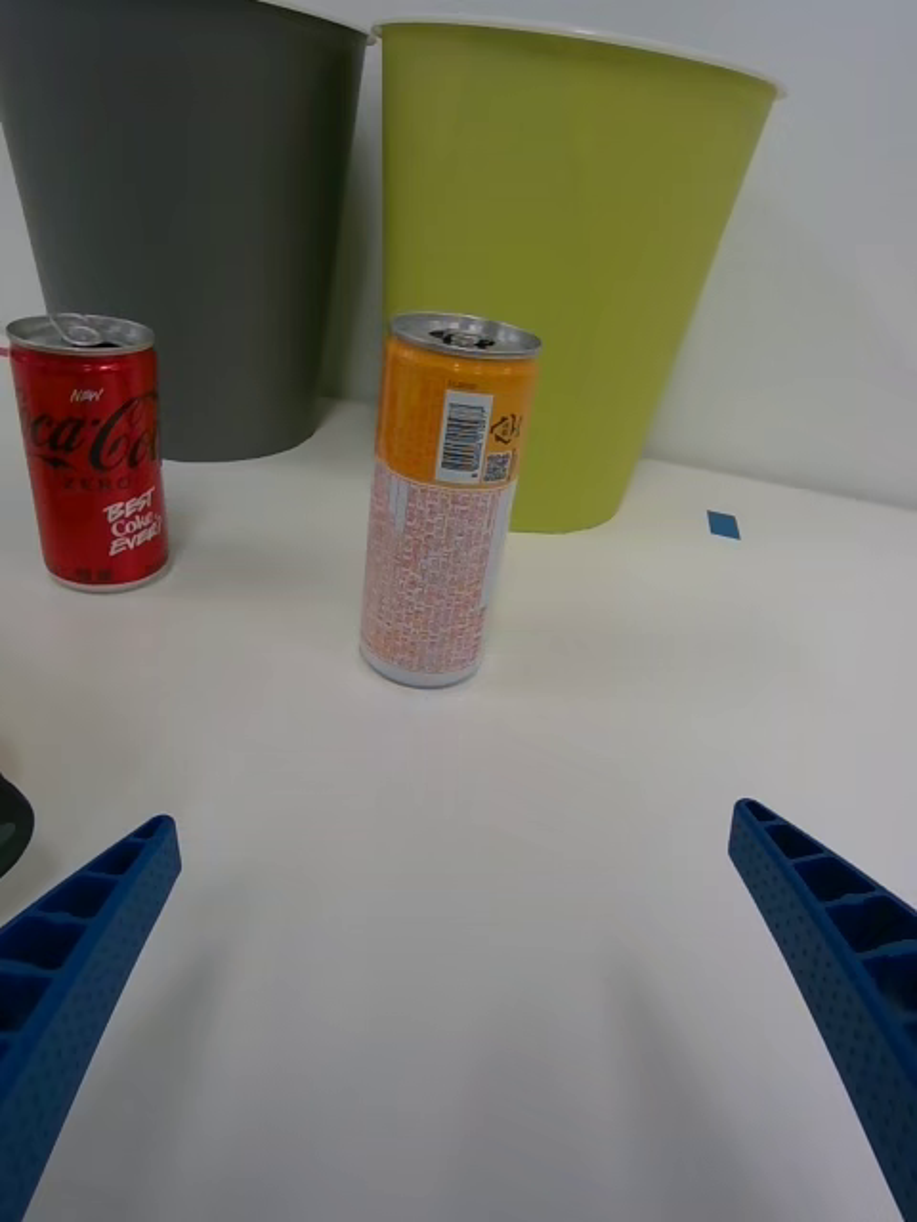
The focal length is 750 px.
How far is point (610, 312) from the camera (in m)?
0.36
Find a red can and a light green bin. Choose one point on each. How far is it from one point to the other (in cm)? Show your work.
Red can: pixel (86, 405), depth ≈ 27.8 cm
Light green bin: pixel (600, 205), depth ≈ 33.2 cm
Gap in the image plane ≈ 22.8 cm
Depth gap = 33.2 - 27.8 = 5.4 cm
Straight-line distance = √(gap in the image plane² + depth gap²) = √(22.8² + 5.4²) = 23.4 cm
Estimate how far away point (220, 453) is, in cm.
45.4
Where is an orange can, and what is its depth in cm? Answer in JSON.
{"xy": [453, 413], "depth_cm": 23.5}
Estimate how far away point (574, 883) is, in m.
0.23
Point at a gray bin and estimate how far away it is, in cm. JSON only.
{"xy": [209, 180], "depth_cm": 36.5}
